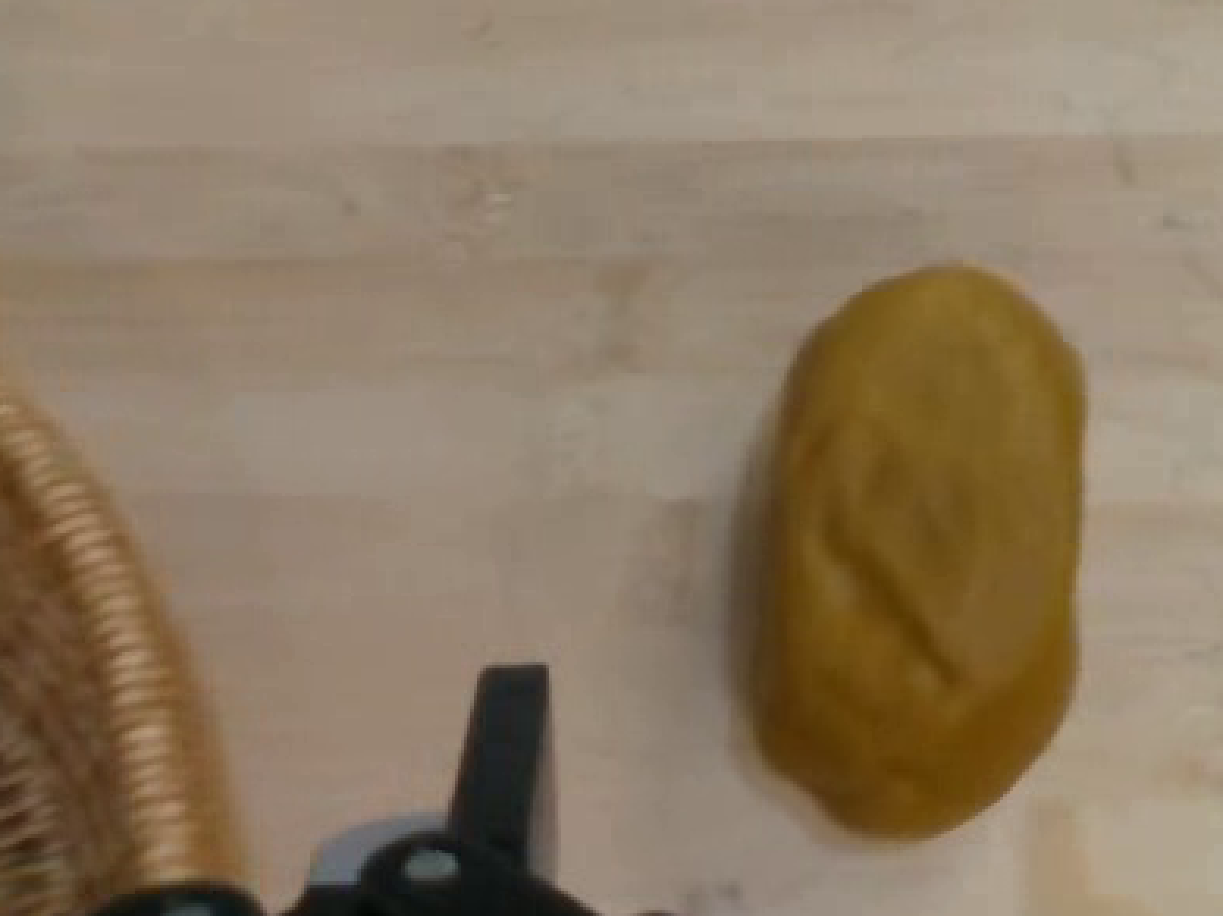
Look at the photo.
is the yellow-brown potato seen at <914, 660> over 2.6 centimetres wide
yes
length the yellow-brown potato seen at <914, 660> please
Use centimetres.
9.5 centimetres
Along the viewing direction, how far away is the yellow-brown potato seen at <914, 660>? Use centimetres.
29.9 centimetres
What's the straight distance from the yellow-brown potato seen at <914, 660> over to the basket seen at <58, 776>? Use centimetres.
14.1 centimetres
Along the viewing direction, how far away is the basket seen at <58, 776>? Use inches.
12.4 inches
